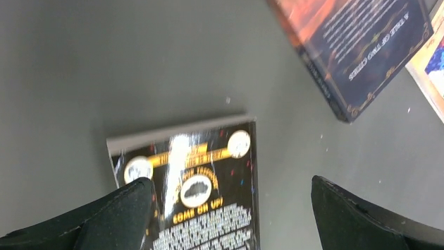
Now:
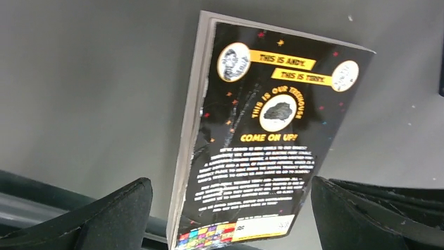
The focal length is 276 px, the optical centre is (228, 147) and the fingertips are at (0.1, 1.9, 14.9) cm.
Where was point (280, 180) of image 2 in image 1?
[227, 238]
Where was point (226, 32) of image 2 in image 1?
[122, 156]
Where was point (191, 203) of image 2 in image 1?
out of view
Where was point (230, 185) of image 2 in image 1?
out of view
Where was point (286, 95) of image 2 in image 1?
[196, 176]
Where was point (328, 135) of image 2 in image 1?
[250, 189]
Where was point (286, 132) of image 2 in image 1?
[211, 201]
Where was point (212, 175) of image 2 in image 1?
out of view
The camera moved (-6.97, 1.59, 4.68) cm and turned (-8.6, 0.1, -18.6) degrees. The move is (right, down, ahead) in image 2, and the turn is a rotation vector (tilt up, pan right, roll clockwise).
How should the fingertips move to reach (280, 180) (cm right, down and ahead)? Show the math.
Match in image 1: (227, 238)
Lens distortion: small
Without the rotation = (227, 238) rotated by (8.6, -0.1, 18.6) degrees = (205, 190)
Parallax in x = 205 − 280 = -75 px
Pixels from centre = 205 − 228 = -23 px
Depth = (focal length × move right − pixels from centre × move ahead) ÷ parallax = (276 × (-6.97) − (-23) × 4.68) ÷ (-75) = (-1923.72 − (-107.64)) ÷ (-75) = -1816.08 ÷ (-75) = 24.2 cm
Right of the camera = (x − centre x) × depth ÷ focal length = (280 − 228) × 24.2 ÷ 276 = 4.6 cm
Down from the camera = (y − centre y) × depth ÷ focal length = (180 − 147) × 24.2 ÷ 276 = 2.9 cm
From the fingertips = (right, down, depth) − fingertips = (4.6, 2.9, 24.2) − (0.1, 1.9, 14.9) = (4.5, 1.0, 9.3) cm
Between the fingers? no
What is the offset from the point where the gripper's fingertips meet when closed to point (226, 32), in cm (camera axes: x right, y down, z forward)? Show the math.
Match in image 1: (122, 156)
Lens distortion: small
Without the rotation = (122, 156) rotated by (8.6, -0.1, 18.6) degrees = (129, 80)
Parallax in x = 129 − 226 = -97 px
Pixels from centre = 129 − 228 = -99 px
Depth = (focal length × move right − pixels from centre × move ahead) ÷ parallax = (276 × (-6.97) − (-99) × 4.68) ÷ (-97) = (-1923.72 − (-463.32)) ÷ (-97) = -1460.4 ÷ (-97) = 15.1 cm
Right of the camera = (x − centre x) × depth ÷ focal length = (226 − 228) × 15.1 ÷ 276 = -0.1 cm
Down from the camera = (y − centre y) × depth ÷ focal length = (32 − 147) × 15.1 ÷ 276 = -6.3 cm
From the fingertips = (right, down, depth) − fingertips = (-0.1, -6.3, 15.1) − (0.1, 1.9, 14.9) = (-0.2, -8.2, 0.2) cm
Between the fingers? no
